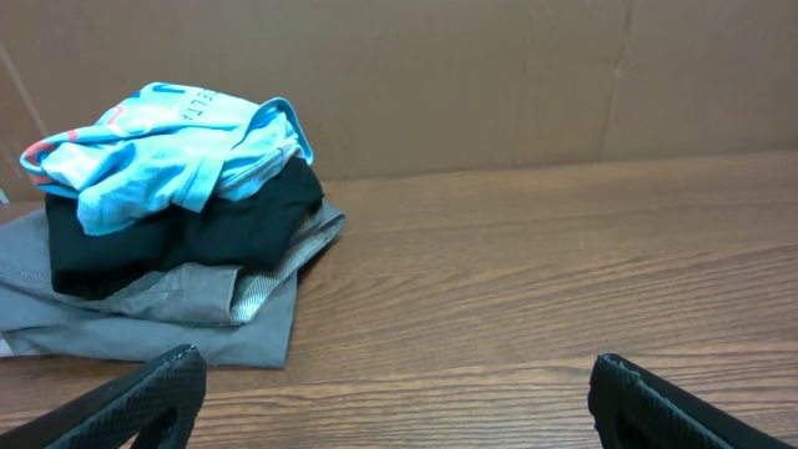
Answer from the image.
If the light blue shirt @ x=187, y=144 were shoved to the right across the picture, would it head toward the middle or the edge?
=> the middle
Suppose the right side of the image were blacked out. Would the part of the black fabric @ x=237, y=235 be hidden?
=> no
